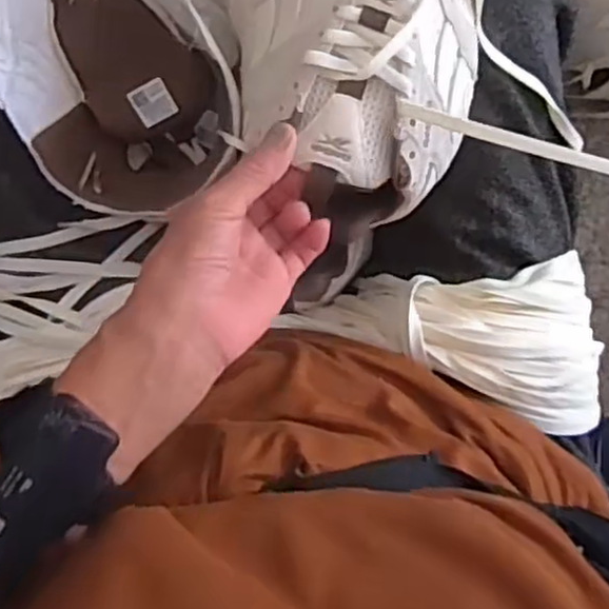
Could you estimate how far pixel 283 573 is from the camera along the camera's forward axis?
0.33m

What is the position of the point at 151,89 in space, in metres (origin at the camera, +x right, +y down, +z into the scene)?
(-0.100, -0.142, 0.473)

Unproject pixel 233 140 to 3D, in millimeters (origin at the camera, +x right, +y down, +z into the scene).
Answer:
(-43, -101, 445)

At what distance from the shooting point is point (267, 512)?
1.145 feet

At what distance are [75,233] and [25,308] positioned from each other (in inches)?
2.24

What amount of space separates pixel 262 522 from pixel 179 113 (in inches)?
10.41

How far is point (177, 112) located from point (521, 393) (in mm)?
280

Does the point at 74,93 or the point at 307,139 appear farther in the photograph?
the point at 74,93

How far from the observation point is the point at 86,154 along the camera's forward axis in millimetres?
493

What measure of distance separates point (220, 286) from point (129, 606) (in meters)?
0.14

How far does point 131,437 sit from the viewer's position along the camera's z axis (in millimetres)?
356

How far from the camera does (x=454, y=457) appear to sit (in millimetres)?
427

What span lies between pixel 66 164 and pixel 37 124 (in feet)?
0.11

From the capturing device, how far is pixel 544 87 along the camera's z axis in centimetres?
46.2

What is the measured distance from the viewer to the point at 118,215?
19.64 inches

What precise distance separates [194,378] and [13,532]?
9.9cm

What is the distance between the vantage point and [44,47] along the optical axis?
0.45 meters

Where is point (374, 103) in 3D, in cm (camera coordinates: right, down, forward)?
(3.9, -11.3, 40.6)

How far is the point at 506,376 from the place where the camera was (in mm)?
480
